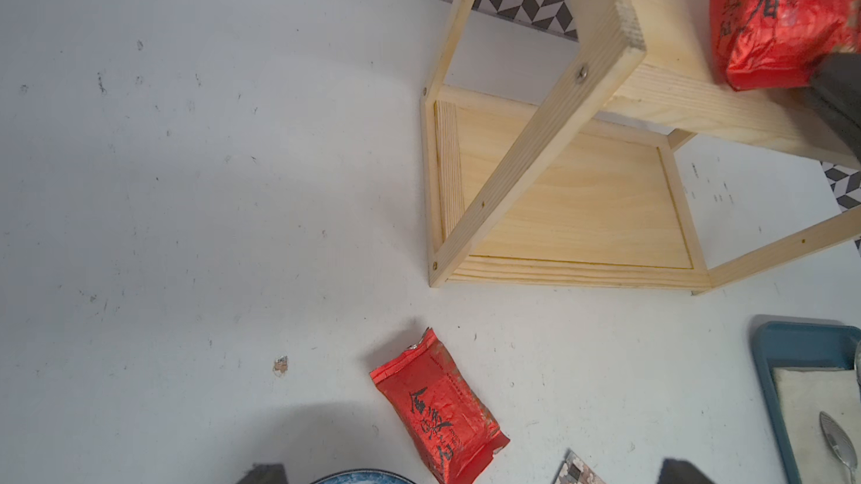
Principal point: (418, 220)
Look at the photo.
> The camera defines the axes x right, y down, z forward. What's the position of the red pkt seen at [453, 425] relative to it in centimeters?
[0.3, 11.7, 27.1]
